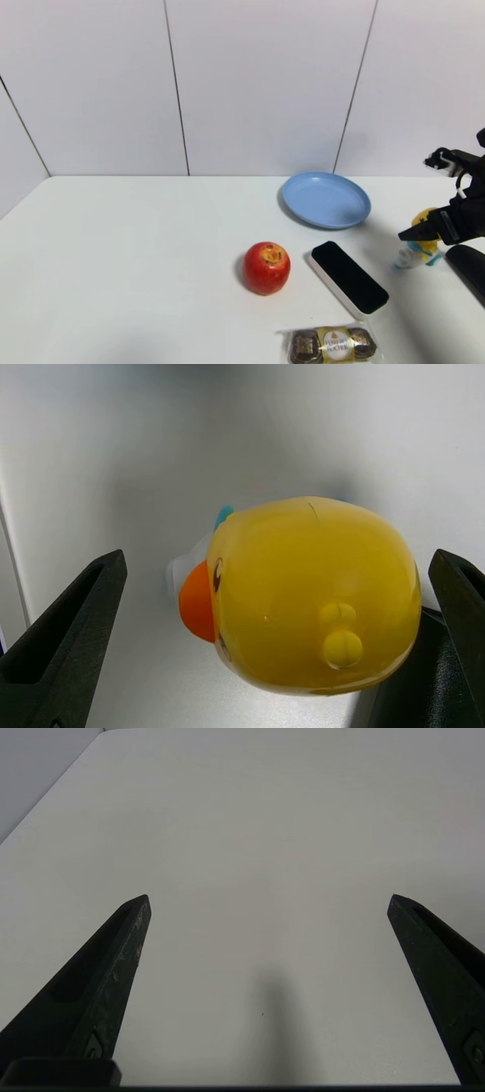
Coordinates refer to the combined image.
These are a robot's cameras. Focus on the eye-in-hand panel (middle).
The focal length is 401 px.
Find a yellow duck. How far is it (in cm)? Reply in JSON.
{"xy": [313, 596], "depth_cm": 8.0}
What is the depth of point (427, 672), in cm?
16.6
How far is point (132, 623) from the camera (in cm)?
20.0
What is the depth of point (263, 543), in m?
0.089
